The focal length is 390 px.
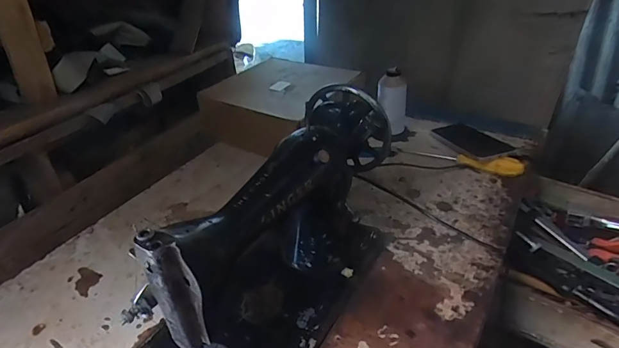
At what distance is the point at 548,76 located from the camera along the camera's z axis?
93.8 centimetres

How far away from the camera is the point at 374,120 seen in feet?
1.627

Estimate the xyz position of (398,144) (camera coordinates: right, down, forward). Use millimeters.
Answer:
(177, -58, 771)

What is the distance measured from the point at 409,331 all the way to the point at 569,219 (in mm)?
436

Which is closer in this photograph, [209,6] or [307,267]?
[307,267]

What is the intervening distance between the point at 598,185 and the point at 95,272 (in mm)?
1556

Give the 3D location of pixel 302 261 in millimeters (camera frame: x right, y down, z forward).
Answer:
(-9, 120, 529)

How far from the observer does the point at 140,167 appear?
80.2 centimetres

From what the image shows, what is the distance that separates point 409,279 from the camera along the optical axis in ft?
1.675

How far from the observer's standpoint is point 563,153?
4.761 ft

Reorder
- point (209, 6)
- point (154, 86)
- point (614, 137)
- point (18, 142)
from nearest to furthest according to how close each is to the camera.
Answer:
point (18, 142)
point (154, 86)
point (209, 6)
point (614, 137)

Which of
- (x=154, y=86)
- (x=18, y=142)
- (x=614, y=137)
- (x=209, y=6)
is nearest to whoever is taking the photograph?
(x=18, y=142)

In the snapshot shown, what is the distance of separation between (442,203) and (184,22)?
72.5cm

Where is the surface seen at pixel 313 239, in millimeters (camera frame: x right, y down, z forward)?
(6, 87, 514)

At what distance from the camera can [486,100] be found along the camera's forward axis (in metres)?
1.006

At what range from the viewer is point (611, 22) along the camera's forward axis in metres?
1.432

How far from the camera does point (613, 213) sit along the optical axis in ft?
2.417

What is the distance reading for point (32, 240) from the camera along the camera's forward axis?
2.101ft

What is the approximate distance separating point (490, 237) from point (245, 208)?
0.371 metres

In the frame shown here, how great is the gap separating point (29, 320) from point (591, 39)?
1.819 m

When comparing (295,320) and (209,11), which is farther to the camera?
(209,11)

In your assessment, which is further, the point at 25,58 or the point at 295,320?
the point at 25,58

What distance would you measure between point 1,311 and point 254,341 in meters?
0.340
